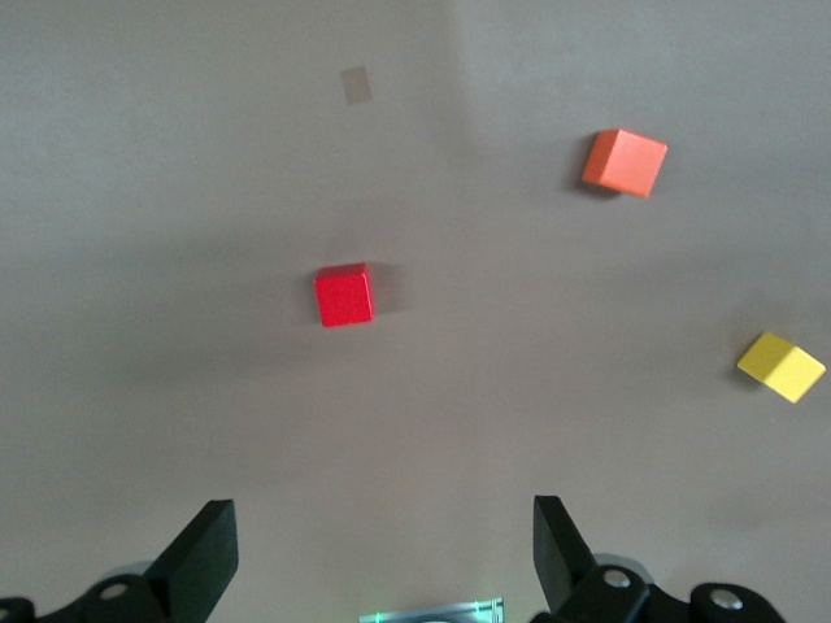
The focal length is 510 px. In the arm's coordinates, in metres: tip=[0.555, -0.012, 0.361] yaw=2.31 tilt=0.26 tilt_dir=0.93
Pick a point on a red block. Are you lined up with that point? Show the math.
Red block: at (342, 286)
Spot straight below the gripper: (390, 258)
Error right in the image ≈ -0.045 m
Error up in the image ≈ -0.014 m
Image right, in the arm's axes = (cos(yaw), sin(yaw)) = (cos(2.31), sin(2.31)) = (-0.674, 0.739)
Image up, in the arm's axes = (-sin(yaw), cos(yaw)) = (-0.739, -0.674)
Move = error right × image right + error up × image up = -0.045 × (-0.674, 0.739) + (-0.014) × (-0.739, -0.674) = (0.041, -0.024) m
Target = tip + move = (0.555, -0.012) + (0.041, -0.024) = (0.596, -0.036) m
Length of the move = √(0.041² + (-0.024)²) = 0.048 m
Lined up (within 0.02 m)? 0.048 ≥ 0.02, so no
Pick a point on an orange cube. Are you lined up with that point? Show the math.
Orange cube: at (625, 158)
Spot straight below the gripper: (390, 258)
Error right in the image ≈ 0.212 m
Error up in the image ≈ 0.095 m
Image right, in the arm's axes = (cos(yaw), sin(yaw)) = (cos(2.31), sin(2.31)) = (-0.674, 0.739)
Image up, in the arm's axes = (-sin(yaw), cos(yaw)) = (-0.739, -0.674)
Move = error right × image right + error up × image up = 0.212 × (-0.674, 0.739) + 0.095 × (-0.739, -0.674) = (-0.213, 0.093) m
Target = tip + move = (0.555, -0.012) + (-0.213, 0.093) = (0.342, 0.081) m
Length of the move = √((-0.213)² + 0.093²) = 0.232 m
Lined up (within 0.02 m)? 0.232 ≥ 0.02, so no
